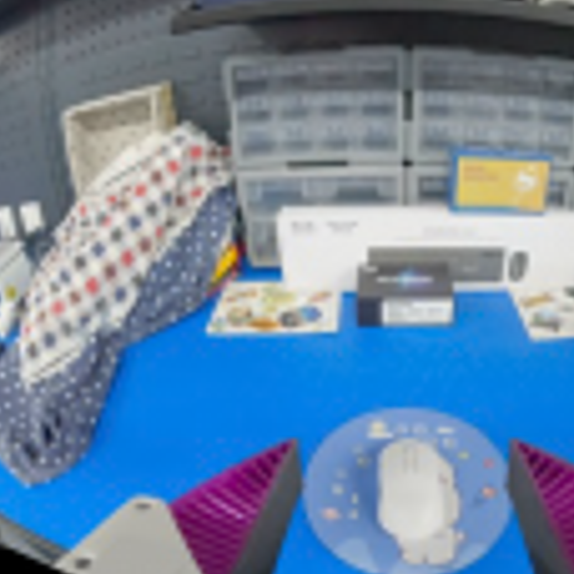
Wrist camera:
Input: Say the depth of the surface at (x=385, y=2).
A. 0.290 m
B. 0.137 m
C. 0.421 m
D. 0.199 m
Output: C
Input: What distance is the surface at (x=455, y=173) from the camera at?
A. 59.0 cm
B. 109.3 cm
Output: A
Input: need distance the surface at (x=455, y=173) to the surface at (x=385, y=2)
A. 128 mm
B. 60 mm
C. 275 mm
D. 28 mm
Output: C
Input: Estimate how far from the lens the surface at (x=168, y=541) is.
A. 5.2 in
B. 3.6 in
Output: B
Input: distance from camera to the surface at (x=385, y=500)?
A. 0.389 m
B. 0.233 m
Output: A
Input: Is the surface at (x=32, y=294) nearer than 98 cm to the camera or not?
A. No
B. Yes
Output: B
